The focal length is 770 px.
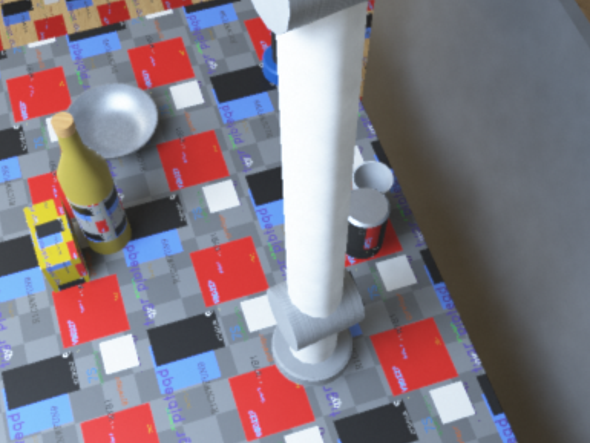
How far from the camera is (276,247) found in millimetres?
1299

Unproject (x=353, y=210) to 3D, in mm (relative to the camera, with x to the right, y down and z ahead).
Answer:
(90, -16, 1207)

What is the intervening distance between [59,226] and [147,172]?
0.215m

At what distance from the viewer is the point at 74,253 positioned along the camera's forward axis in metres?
1.195

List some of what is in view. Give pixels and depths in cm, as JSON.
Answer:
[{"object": "box", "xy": [57, 244], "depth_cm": 120.3}, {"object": "bowl", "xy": [114, 118], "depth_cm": 143.3}, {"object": "can", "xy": [367, 223], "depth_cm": 119.6}, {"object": "bottle", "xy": [89, 189], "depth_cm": 113.1}]

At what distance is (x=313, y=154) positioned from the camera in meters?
0.730

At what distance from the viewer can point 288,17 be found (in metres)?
0.560

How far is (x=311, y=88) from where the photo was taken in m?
0.660

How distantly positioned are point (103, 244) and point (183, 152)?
0.241 metres

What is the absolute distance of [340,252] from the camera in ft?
2.951

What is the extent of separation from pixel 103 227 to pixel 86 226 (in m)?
0.026

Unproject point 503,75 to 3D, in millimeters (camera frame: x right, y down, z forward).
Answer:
(332, -229, 1271)

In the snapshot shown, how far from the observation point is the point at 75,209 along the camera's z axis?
3.870 ft

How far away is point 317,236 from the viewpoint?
0.848 meters
